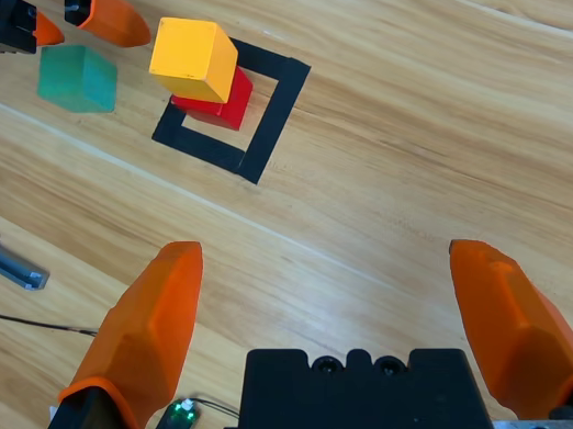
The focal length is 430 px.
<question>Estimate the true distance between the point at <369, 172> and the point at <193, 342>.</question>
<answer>19.1 cm</answer>
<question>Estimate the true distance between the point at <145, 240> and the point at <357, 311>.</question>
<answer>18.1 cm</answer>
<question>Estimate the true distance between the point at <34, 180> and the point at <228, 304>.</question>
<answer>21.1 cm</answer>
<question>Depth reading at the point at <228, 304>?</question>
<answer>33.7 cm</answer>
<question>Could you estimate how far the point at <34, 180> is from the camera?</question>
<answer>39.1 cm</answer>
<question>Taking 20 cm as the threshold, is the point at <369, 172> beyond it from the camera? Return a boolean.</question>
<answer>True</answer>
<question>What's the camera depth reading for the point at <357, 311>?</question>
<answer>31.4 cm</answer>
